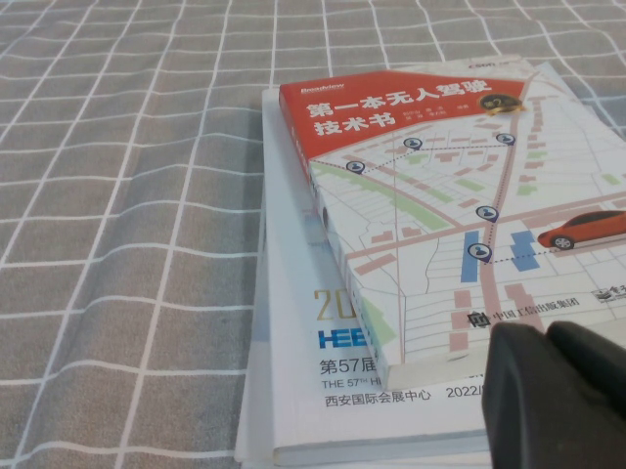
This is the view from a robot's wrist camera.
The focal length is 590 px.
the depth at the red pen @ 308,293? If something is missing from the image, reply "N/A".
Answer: N/A
